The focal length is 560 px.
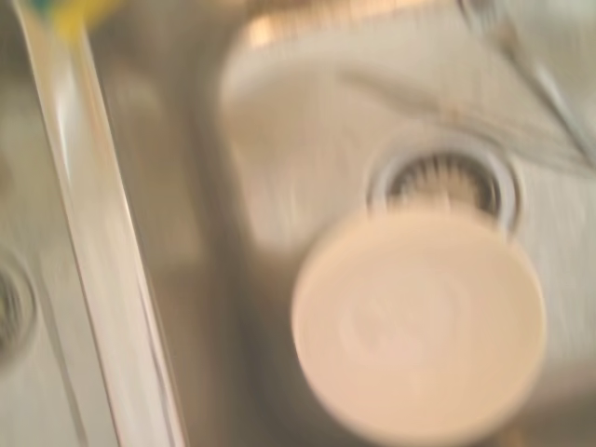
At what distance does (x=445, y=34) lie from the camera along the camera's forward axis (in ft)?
1.464

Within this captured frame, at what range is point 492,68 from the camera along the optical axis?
0.447m

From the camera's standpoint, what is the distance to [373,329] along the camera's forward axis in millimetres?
342

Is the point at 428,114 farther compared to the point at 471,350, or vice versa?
the point at 428,114

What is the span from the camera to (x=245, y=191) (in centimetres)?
44.9

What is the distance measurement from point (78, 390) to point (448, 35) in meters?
0.412

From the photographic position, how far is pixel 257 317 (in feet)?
1.479

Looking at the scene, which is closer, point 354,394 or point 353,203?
point 354,394

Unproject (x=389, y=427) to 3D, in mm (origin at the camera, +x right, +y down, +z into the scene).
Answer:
(51, 123, 343)

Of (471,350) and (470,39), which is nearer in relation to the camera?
(471,350)

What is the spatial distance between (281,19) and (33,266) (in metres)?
0.284

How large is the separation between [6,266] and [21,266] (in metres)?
0.013

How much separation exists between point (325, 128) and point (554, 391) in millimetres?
272

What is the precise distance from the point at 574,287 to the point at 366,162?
18.9 cm

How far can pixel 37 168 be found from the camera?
45.7 cm

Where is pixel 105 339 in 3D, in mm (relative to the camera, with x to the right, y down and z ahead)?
(-89, 50, 251)

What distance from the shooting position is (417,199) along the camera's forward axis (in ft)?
1.472

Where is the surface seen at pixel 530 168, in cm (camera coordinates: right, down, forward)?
(17.7, -4.6, 44.4)

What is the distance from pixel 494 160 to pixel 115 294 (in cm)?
31.7

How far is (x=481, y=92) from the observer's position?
1.469ft

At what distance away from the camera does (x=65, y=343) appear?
45.7 cm
